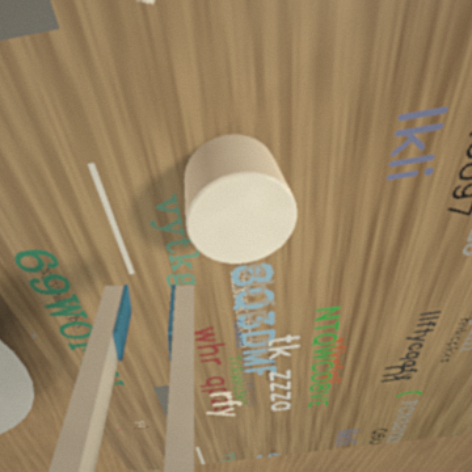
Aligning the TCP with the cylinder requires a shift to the right.
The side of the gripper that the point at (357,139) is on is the right.
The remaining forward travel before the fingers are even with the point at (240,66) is 0.059 meters.
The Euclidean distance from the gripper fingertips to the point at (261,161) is 0.067 meters.
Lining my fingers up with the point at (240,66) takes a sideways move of 0.034 meters to the right.
